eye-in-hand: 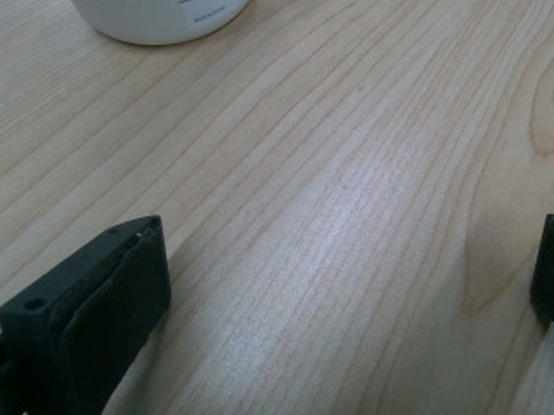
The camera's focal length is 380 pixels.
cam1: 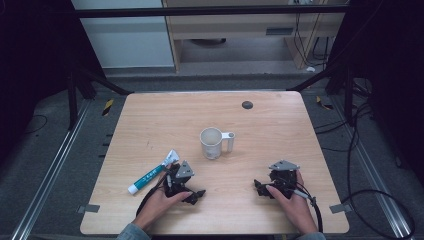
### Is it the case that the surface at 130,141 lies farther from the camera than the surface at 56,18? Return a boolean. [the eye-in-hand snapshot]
False

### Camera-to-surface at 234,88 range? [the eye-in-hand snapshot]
129 millimetres.

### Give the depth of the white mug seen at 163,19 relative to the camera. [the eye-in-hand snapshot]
128 millimetres.

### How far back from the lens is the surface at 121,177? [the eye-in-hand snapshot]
116 millimetres.

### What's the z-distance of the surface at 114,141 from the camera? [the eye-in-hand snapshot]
123 millimetres.

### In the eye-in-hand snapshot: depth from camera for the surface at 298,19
142 millimetres.

